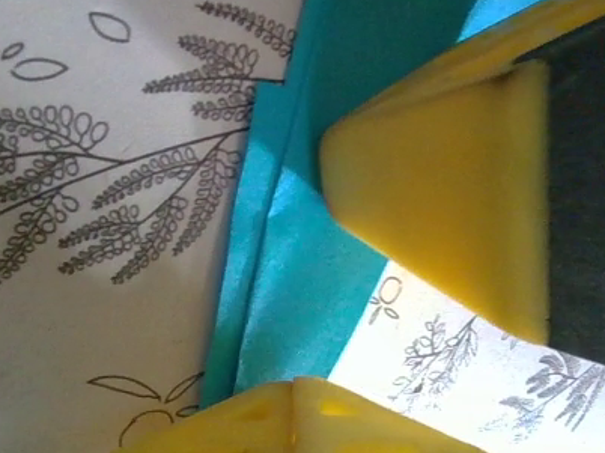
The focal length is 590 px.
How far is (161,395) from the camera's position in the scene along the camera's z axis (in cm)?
8.8

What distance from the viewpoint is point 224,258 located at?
3.53 inches

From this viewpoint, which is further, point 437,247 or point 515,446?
point 515,446

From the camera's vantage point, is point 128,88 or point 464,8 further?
point 464,8

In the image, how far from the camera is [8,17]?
2.51 inches

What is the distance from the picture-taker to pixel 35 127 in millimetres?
68

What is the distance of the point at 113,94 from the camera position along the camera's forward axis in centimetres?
7.3

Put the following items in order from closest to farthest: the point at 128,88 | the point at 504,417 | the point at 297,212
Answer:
the point at 128,88
the point at 297,212
the point at 504,417

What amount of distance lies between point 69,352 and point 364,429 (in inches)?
1.56

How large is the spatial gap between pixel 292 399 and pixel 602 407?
15.4cm

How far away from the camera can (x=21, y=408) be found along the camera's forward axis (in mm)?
75

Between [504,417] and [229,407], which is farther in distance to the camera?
[504,417]

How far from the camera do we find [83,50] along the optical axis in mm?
70

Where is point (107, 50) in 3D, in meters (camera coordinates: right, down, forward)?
(-0.024, -0.022, 0.072)

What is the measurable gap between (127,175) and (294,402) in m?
0.039

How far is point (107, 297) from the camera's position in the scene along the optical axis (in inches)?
3.11

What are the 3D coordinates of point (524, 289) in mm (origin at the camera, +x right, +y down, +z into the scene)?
(27, 8, 72)

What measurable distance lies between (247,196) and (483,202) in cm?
3.5

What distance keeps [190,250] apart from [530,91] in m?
0.050

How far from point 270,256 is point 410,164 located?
28mm

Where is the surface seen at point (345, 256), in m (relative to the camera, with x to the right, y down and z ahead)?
(0.007, 0.005, 0.104)

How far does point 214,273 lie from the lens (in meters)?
0.089

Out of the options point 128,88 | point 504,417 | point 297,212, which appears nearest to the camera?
point 128,88
